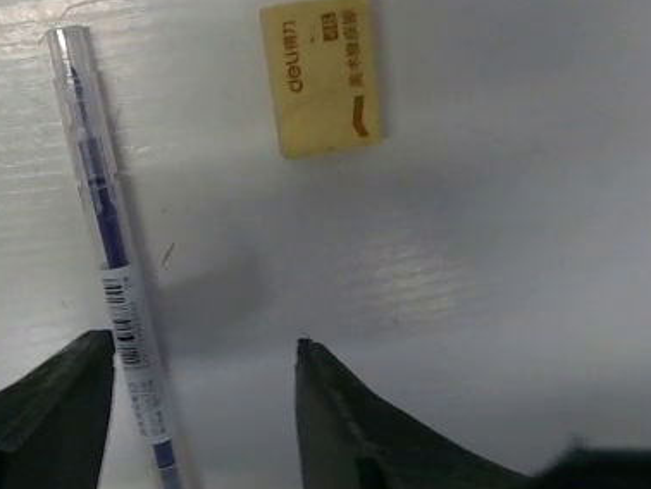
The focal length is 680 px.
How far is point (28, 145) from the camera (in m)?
0.157
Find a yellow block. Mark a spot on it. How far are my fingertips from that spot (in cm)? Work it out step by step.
Where the fingertips would meet: pixel (199, 352), depth ≈ 14.9 cm
Yellow block: pixel (321, 50), depth ≈ 14.3 cm
Forward = object depth − fingertip depth = 14.3 − 14.9 = -0.6 cm
Right of the fingertips ≈ 2.6 cm
Down from the fingertips ≈ -6.4 cm
Straight-line distance = √(forward² + right² + down²) = √((-0.6)² + 2.6² + (-6.4)²) = 6.9 cm
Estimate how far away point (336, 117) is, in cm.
14.7
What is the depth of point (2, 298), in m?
0.169
